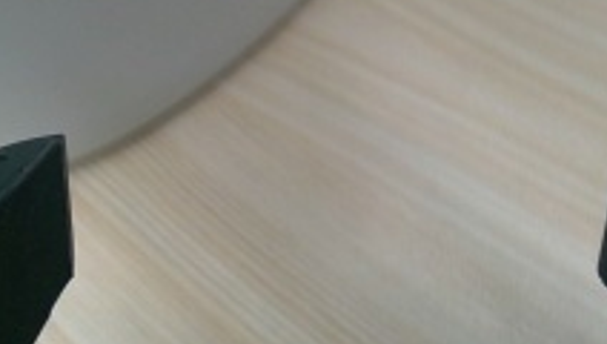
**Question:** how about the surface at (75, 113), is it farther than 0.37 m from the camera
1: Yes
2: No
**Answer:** 2

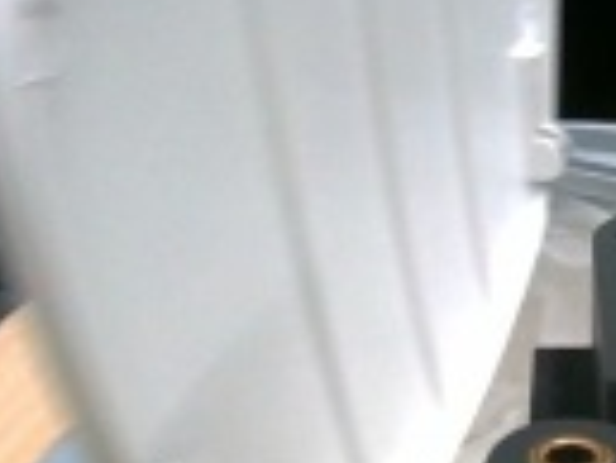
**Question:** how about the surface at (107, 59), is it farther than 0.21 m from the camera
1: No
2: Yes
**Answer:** 1

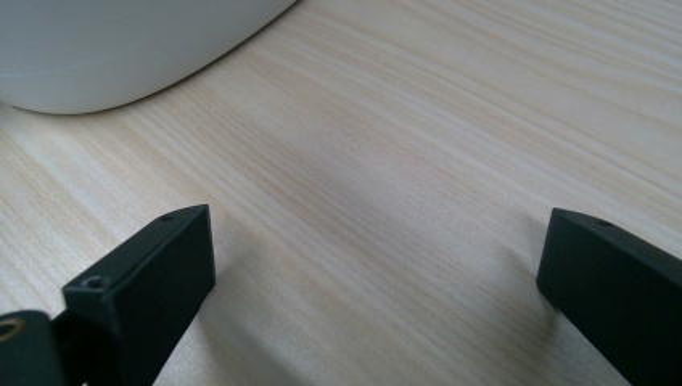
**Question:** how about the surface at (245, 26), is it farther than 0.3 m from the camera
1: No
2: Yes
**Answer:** 1

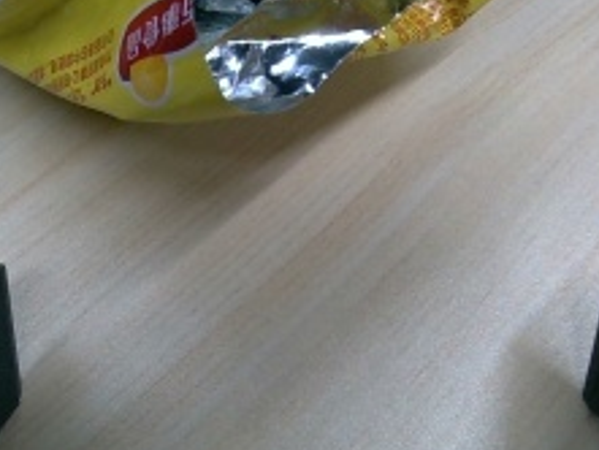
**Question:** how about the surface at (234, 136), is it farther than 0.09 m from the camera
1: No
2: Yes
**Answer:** 2

